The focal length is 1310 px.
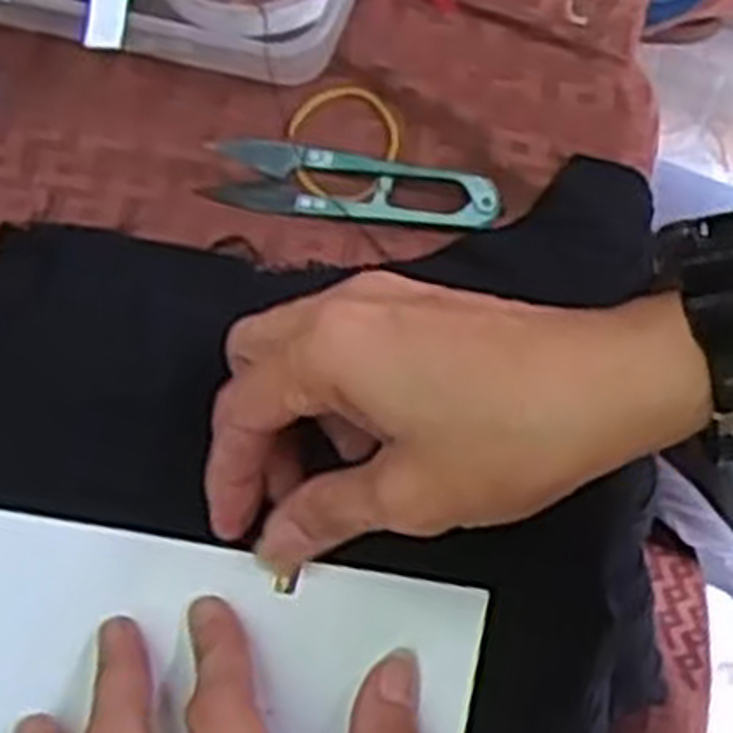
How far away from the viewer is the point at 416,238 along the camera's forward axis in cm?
44.7

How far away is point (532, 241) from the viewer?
436mm

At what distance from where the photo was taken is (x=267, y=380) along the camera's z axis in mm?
367

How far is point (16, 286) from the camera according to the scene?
45.5cm

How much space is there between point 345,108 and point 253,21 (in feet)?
0.144

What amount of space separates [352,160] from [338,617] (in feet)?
0.512

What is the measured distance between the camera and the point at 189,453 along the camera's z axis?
1.394 ft

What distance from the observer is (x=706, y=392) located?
0.321 metres

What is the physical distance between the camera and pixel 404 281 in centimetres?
36.9

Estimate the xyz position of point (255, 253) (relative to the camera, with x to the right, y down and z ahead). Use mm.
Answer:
(-36, -38, 450)

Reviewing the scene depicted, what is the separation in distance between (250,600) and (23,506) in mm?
79

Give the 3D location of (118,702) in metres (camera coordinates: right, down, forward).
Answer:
(-0.064, 0.089, 0.366)

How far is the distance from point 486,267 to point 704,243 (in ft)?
0.374

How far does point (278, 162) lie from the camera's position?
46.1 cm

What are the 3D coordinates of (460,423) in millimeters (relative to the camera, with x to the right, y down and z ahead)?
(24, 15, 337)

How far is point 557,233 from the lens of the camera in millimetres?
437
